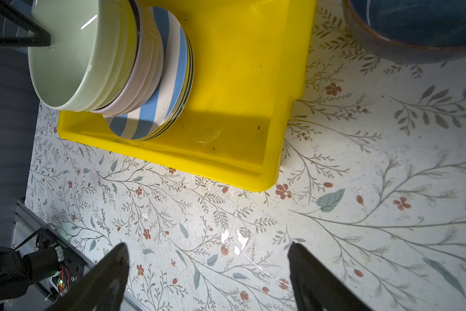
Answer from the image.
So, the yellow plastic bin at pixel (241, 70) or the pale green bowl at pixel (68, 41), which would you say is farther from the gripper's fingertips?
pale green bowl
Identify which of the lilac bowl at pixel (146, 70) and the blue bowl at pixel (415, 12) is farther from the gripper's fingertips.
blue bowl
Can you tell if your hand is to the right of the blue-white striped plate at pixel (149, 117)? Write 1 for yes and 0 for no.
1
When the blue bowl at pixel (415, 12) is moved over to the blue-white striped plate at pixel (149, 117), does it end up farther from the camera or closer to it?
farther
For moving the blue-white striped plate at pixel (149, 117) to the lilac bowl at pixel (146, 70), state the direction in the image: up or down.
up
